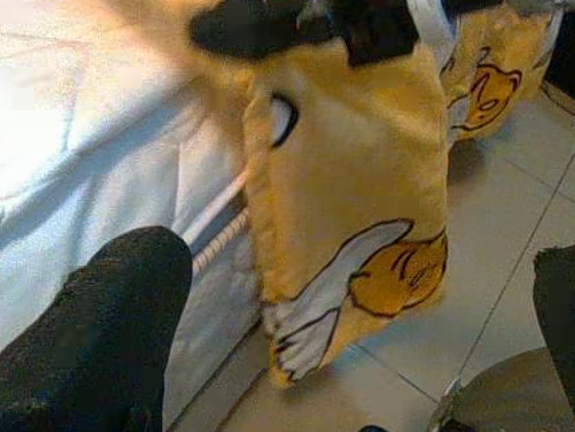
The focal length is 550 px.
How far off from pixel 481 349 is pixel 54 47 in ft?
2.594

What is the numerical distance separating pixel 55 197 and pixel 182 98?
9.1cm

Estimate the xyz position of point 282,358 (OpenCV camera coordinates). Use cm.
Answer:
(-0.5, 14.0, 53.8)

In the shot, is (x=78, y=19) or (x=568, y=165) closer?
(x=78, y=19)

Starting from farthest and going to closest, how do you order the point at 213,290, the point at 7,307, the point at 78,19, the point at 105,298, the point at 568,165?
1. the point at 568,165
2. the point at 213,290
3. the point at 78,19
4. the point at 7,307
5. the point at 105,298

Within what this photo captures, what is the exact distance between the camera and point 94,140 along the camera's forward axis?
11.23 inches

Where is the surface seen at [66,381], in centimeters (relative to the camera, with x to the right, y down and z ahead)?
(-2.4, 1.8, 6.2)

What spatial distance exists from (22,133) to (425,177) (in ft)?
1.057

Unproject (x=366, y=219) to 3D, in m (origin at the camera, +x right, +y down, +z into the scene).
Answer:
(0.068, 0.003, 0.469)

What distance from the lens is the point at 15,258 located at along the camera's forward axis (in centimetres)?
26.1

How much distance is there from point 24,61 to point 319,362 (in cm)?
42.7

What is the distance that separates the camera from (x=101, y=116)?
0.950ft

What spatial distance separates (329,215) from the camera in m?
0.427

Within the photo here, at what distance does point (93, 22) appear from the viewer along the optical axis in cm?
31.9

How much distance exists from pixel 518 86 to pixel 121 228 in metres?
0.694

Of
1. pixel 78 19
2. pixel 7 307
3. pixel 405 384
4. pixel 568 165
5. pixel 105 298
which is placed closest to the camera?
pixel 105 298

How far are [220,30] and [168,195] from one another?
10.8cm

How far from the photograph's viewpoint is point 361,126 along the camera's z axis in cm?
38.1

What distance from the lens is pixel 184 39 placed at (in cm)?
32.2

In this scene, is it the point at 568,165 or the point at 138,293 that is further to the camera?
the point at 568,165

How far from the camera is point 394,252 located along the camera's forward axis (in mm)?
547

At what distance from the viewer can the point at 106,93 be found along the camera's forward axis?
0.973ft

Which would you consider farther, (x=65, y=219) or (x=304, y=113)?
(x=304, y=113)
